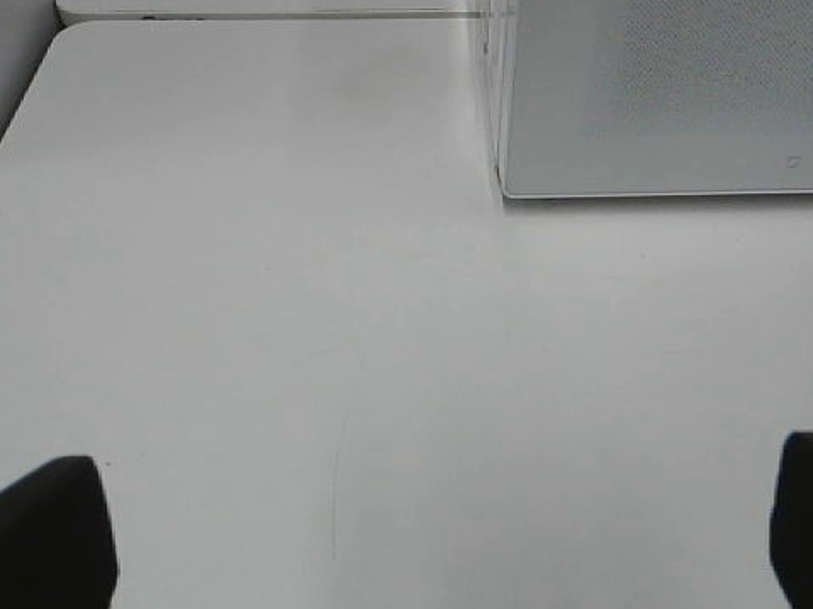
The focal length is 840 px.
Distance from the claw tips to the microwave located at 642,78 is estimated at 40 cm.
